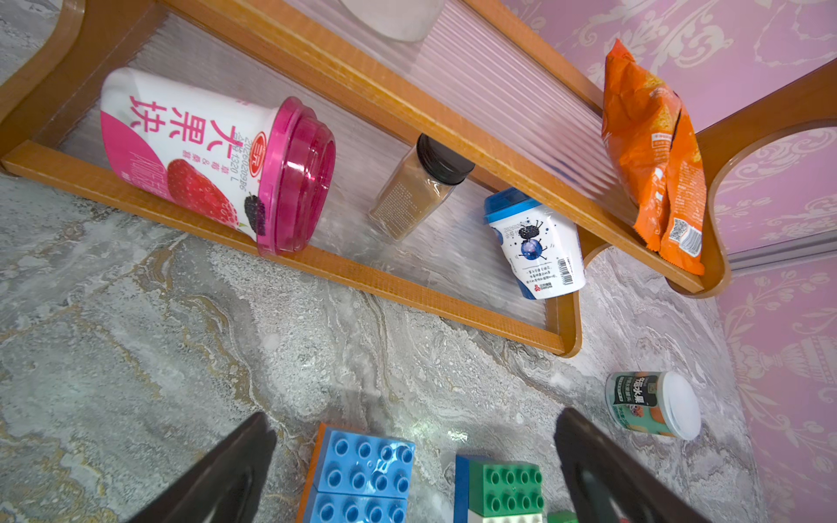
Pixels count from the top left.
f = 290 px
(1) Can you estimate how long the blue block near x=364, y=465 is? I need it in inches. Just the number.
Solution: 2.5
